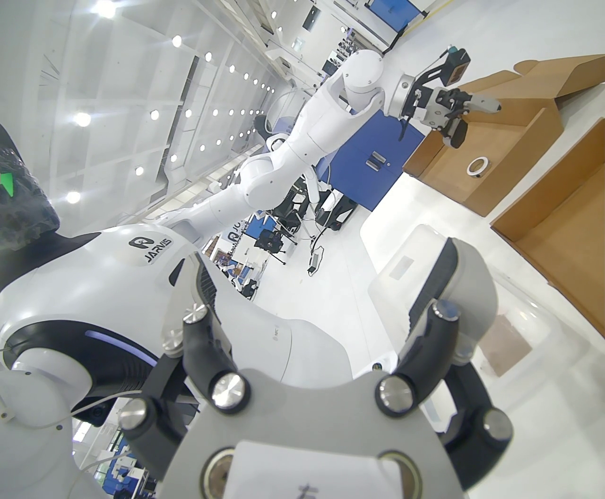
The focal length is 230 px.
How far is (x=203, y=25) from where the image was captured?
11.334 feet

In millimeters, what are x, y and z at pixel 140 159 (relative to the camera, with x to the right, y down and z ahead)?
(-2955, -1322, 3723)

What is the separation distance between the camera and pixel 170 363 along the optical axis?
0.246 feet

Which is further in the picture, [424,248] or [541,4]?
[541,4]

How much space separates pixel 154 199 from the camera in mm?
4536

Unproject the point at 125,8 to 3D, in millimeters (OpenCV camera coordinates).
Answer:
(-2148, -2611, 2266)

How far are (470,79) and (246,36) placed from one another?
15.066ft

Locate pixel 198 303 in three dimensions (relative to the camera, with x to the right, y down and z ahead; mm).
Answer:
(-43, 26, 85)

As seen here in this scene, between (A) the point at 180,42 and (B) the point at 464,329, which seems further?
(A) the point at 180,42

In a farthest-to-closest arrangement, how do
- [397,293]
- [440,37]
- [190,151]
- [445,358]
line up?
[190,151]
[440,37]
[397,293]
[445,358]

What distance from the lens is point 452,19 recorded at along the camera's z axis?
297.2 cm

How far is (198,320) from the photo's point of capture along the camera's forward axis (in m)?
0.079

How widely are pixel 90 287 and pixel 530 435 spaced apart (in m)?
0.599

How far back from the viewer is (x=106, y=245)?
1.098 feet

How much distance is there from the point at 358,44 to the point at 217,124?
3501 millimetres

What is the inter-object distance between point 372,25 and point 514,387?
609.3 cm

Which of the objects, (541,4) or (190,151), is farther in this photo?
(190,151)

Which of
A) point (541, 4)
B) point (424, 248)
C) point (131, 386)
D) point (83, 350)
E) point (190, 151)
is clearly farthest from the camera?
point (190, 151)

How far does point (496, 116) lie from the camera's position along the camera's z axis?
52.4 centimetres

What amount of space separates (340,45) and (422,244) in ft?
19.638

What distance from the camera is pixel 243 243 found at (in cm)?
402.0

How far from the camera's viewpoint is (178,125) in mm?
4235

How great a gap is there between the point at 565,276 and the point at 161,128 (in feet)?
16.593
